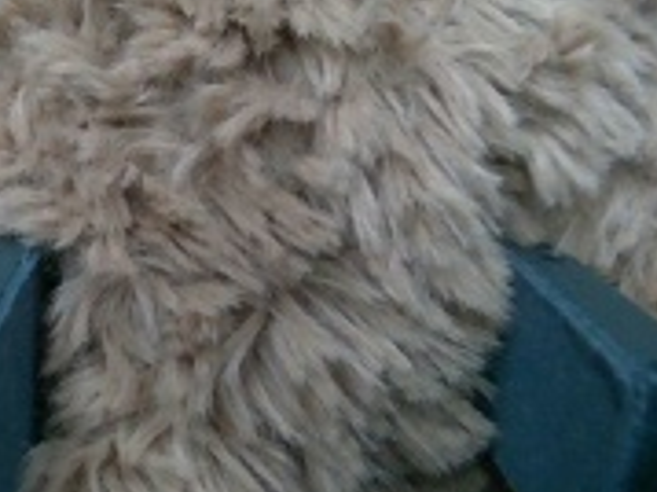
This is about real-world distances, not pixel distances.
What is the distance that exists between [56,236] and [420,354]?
0.142 ft

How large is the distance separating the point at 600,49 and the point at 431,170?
28 millimetres

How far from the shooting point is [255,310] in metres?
0.088

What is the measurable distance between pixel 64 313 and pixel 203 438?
2.1 centimetres

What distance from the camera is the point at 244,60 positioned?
0.297 ft

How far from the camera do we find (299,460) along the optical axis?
0.092 metres

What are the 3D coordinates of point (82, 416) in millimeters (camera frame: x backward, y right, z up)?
(-86, -27, -19)

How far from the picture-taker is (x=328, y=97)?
8.9 cm

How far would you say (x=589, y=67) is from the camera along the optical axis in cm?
10.2

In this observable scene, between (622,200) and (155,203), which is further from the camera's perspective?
(622,200)

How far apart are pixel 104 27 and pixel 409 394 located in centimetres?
5.6

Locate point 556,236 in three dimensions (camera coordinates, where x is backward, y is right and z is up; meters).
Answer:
(-0.104, 0.027, 0.001)

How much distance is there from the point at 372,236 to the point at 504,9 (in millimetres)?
32

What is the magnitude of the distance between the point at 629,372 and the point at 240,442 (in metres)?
0.040

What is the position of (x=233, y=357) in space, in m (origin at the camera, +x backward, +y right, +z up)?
(-0.088, -0.011, -0.012)

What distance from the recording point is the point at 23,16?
10.2 centimetres

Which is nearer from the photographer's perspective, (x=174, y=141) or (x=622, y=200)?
(x=174, y=141)

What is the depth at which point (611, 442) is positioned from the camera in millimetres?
80

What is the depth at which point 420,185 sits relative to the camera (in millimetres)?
92

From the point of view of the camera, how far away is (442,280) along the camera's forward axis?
94 mm
